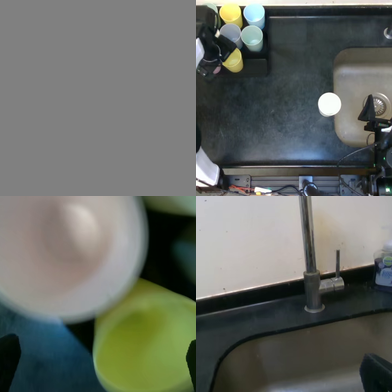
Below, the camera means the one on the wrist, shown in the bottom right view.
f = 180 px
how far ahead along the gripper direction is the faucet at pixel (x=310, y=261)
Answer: ~30.1 cm.
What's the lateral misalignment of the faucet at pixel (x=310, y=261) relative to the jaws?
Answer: 7.2 cm right.
